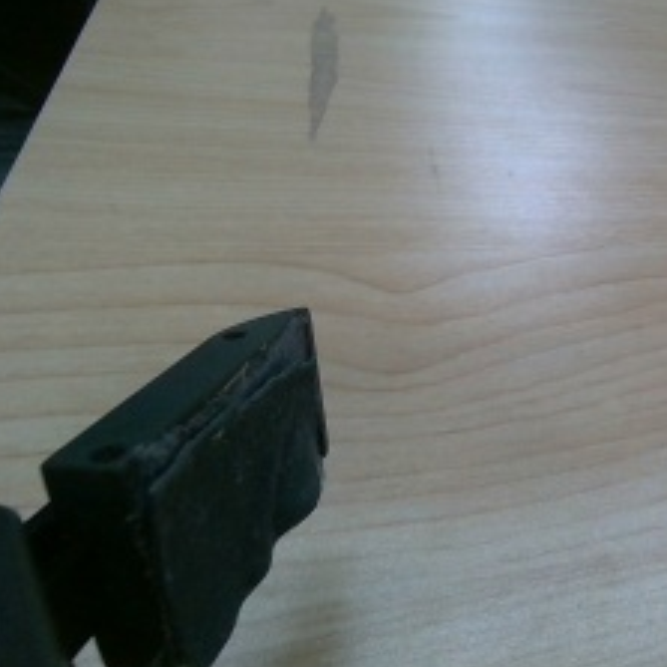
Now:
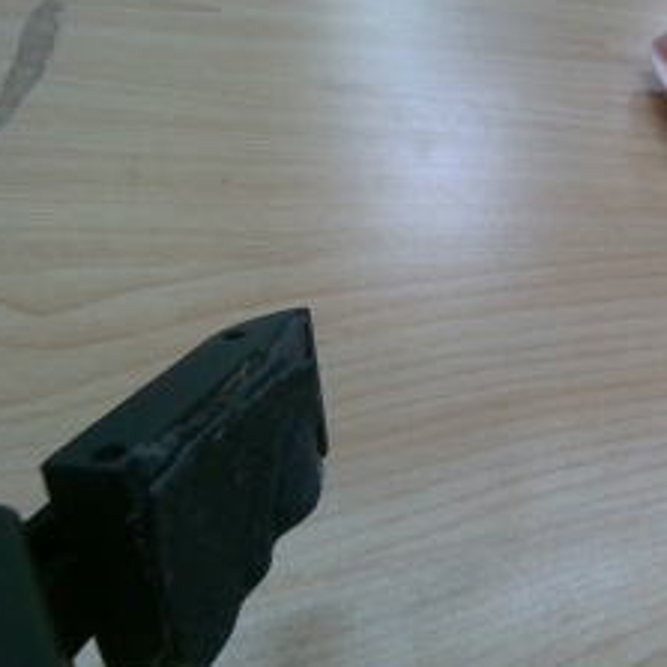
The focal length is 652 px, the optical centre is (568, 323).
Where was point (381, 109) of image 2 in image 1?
[623, 107]
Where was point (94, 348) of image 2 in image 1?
[448, 325]
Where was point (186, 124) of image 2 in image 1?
[464, 121]
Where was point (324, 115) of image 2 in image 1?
[576, 113]
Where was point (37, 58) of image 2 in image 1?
[329, 65]
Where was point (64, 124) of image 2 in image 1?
[366, 122]
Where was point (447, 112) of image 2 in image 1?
out of view
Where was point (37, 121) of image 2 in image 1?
[344, 120]
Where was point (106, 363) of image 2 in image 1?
[461, 339]
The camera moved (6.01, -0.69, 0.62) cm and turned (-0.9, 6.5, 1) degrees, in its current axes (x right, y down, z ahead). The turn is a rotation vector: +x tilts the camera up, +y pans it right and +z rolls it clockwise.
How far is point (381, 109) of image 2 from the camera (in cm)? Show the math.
Match in image 1: (623, 107)
Lens distortion: small
Corrected for the turn = (623, 107) rotated by (0.9, -6.5, -1) degrees = (545, 96)
Shift in x = 545 - 381 = 164 px
Pixels from centre = 545 - 568 = -23 px
Depth = (focal length × move right - pixels from centre × move ahead) / shift = (652 × 6.01 - (-23) × 0.62) / 164 = (3918.52 - (-14.26)) / 164 = 3932.78 / 164 = 24.0 cm
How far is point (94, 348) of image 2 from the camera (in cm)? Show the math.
Match in image 1: (448, 325)
Lens distortion: small
Corrected for the turn = (448, 325) rotated by (0.9, -6.5, -1) degrees = (370, 317)
Shift in x = 370 - 94 = 276 px
Pixels from centre = 370 - 568 = -198 px
Depth = (focal length × move right - pixels from centre × move ahead) / shift = (652 × 6.01 - (-198) × 0.62) / 276 = (3918.52 - (-122.76)) / 276 = 4041.28 / 276 = 14.6 cm
